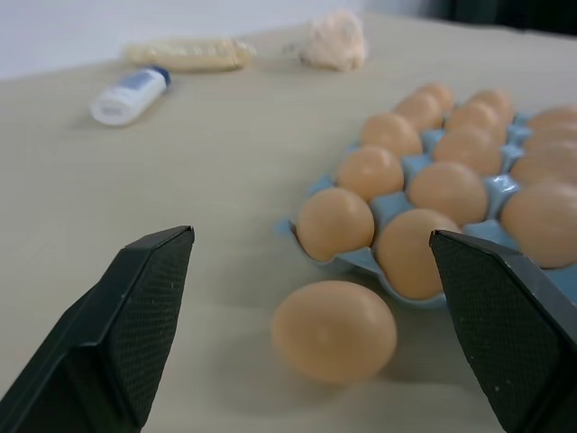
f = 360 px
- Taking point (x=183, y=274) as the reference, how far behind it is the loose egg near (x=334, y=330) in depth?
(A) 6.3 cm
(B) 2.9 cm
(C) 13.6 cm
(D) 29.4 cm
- (B) 2.9 cm
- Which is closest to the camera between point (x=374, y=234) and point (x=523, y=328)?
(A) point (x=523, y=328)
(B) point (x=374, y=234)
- (A) point (x=523, y=328)
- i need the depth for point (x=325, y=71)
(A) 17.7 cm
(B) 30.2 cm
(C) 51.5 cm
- (C) 51.5 cm
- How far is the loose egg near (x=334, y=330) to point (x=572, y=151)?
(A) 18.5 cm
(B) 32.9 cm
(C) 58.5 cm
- (A) 18.5 cm
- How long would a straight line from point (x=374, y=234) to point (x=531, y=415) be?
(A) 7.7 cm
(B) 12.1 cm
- (B) 12.1 cm
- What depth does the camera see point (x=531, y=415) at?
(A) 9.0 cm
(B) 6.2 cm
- (B) 6.2 cm
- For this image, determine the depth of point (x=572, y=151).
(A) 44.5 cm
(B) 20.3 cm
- (B) 20.3 cm
